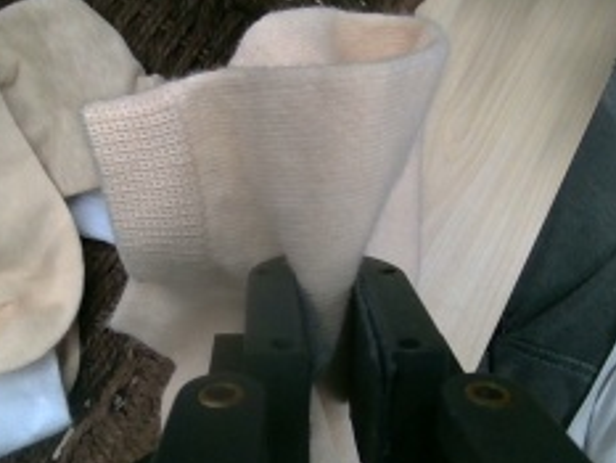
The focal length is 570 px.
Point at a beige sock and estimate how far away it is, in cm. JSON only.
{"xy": [252, 154], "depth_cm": 8.9}
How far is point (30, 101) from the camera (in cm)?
24.3
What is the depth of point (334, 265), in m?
0.094
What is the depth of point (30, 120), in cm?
24.3
